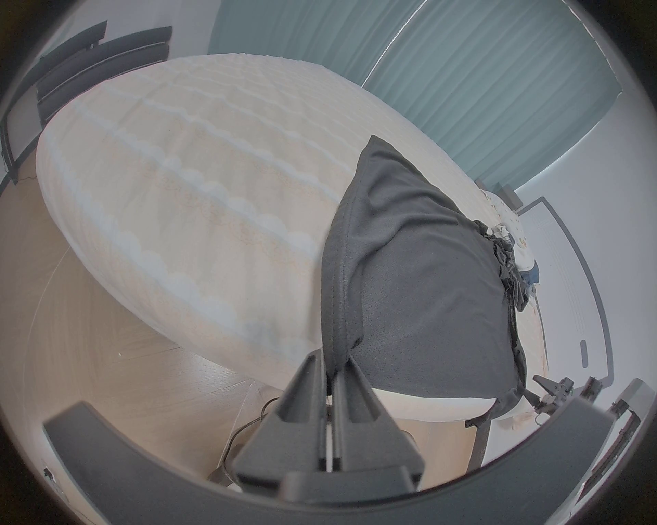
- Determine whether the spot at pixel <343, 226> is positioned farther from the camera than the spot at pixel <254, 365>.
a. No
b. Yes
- b. Yes
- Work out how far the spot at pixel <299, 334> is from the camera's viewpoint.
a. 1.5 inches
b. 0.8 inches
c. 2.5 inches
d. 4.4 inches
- d. 4.4 inches
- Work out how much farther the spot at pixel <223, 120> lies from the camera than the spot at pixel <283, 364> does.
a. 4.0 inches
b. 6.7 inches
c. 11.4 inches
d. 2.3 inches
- d. 2.3 inches
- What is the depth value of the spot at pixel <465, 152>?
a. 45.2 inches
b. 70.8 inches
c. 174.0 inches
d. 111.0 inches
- a. 45.2 inches
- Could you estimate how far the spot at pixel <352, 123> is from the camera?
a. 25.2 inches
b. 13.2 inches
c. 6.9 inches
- b. 13.2 inches
